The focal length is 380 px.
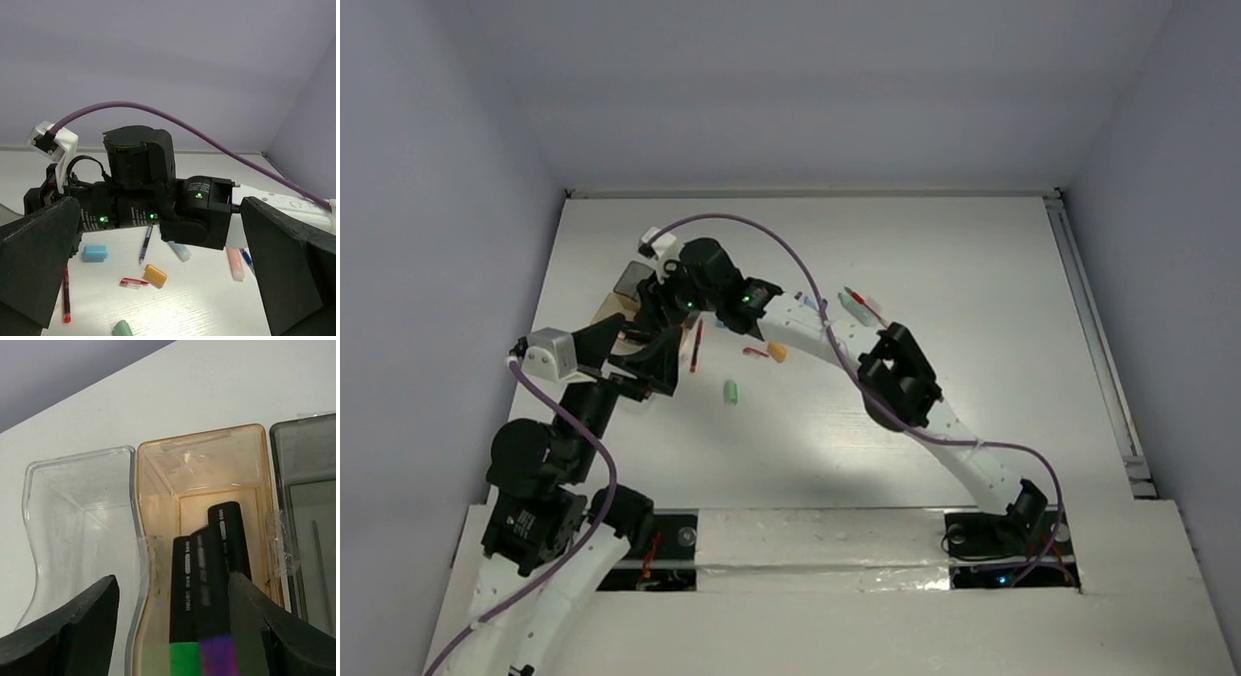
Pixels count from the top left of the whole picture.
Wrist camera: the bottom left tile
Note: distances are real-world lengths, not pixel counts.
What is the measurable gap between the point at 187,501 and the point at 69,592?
11.3 cm

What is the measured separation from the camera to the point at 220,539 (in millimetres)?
248

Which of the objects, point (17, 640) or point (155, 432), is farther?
point (155, 432)

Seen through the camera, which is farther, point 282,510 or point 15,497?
point 15,497

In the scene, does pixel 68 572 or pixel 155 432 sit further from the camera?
pixel 155 432

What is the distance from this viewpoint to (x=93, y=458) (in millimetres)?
251

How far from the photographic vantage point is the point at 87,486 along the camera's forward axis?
284 mm

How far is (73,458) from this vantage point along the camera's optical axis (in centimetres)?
25.3

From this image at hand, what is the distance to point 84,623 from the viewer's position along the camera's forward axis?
3.82 inches

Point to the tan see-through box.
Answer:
[203,460]

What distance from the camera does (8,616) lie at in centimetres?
29.4

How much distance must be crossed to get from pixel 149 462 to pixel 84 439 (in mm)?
119

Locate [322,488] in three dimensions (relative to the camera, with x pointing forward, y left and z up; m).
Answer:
(0.260, -0.108, 0.014)

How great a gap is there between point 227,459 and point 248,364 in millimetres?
121

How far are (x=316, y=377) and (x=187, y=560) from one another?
0.183 m

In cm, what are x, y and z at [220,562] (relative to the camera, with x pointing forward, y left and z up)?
(23.6, -3.3, -3.5)

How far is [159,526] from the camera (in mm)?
249

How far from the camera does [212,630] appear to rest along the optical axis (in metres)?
0.213
